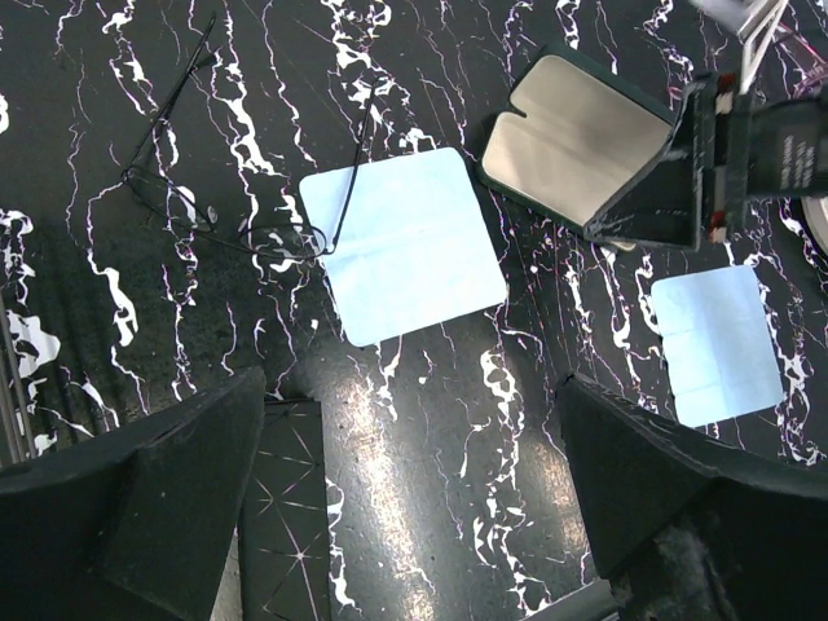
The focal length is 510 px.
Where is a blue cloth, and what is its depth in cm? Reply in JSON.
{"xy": [408, 247], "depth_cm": 39.5}
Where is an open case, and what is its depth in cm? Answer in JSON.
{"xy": [569, 136], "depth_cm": 44.5}
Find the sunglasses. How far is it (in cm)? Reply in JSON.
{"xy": [175, 194], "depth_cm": 34.8}
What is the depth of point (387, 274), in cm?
38.6
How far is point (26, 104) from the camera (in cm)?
32.8
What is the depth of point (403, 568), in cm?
35.8
